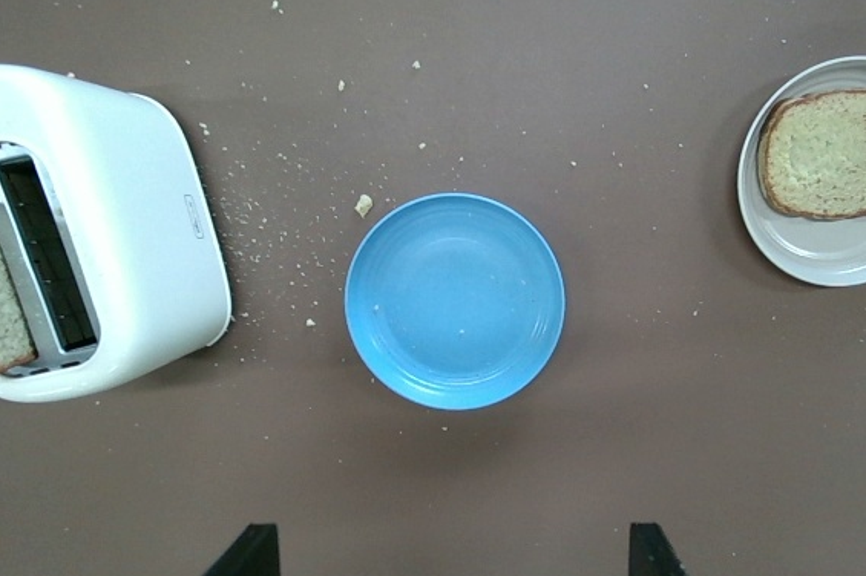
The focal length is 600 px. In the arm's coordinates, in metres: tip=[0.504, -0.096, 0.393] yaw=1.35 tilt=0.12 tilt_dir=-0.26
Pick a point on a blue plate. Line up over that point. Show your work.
Blue plate: at (455, 299)
Spot straight below the gripper: (484, 289)
Gap right in the image ≈ -0.026 m
Gap up in the image ≈ -0.010 m
Image right, in the arm's axes = (cos(yaw), sin(yaw)) = (cos(1.35), sin(1.35)) = (0.219, 0.976)
Image up, in the arm's axes = (-sin(yaw), cos(yaw)) = (-0.976, 0.219)
Move = gap right × image right + gap up × image up = -0.026 × (0.219, 0.976) + (-0.010) × (-0.976, 0.219) = (0.004, -0.028) m
New position = tip + move = (0.504, -0.096) + (0.004, -0.028) = (0.508, -0.124) m
Length of the move = √(0.004² + (-0.028)²) = 0.028 m
Lined up already (within 0.02 m)? 0.028 ≥ 0.02, so no
